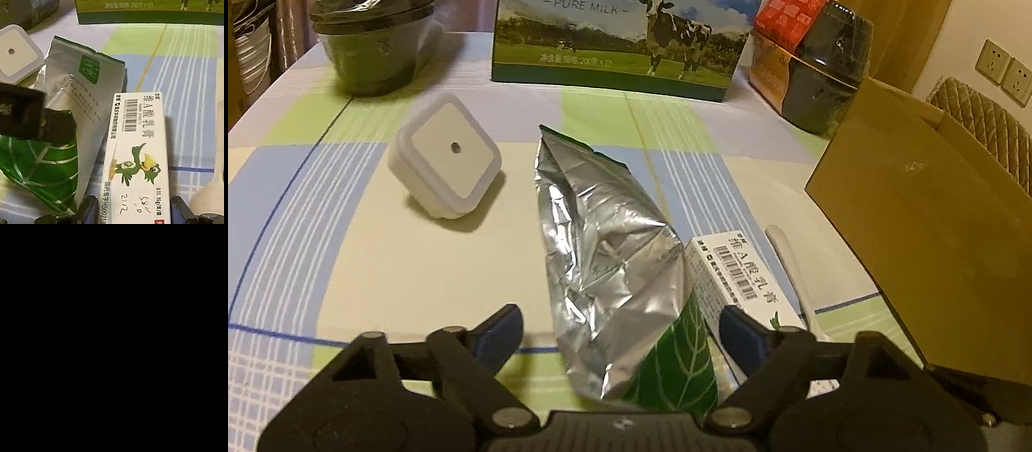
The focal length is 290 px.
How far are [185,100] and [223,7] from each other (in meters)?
0.213

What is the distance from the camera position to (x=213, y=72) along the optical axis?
0.971ft

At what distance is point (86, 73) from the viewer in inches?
9.24

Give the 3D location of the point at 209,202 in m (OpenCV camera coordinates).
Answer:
(0.059, 0.055, 0.165)

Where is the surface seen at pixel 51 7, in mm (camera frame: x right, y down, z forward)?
(-114, -197, 517)

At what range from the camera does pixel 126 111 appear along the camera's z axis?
0.203 meters

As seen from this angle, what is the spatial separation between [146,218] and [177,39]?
0.974 feet

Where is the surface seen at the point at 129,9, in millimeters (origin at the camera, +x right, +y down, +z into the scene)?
(25, -157, 426)

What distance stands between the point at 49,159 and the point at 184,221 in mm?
102

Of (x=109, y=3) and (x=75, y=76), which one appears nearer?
(x=75, y=76)

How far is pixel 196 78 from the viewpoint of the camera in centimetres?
29.1

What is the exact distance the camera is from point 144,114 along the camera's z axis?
0.197m

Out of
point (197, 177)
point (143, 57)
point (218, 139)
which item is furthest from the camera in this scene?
point (143, 57)

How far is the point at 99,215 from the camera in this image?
0.420 ft

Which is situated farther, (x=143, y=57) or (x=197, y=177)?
(x=143, y=57)

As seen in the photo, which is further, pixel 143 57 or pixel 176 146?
pixel 143 57

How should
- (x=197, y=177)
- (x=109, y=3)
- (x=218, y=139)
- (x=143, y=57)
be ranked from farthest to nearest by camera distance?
(x=109, y=3), (x=143, y=57), (x=218, y=139), (x=197, y=177)

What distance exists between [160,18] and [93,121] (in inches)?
10.78

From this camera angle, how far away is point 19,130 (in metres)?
0.107

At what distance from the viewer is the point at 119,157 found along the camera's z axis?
154 millimetres

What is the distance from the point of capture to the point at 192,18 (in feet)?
1.347

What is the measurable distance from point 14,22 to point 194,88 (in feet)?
1.068

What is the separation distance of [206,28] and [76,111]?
284 mm
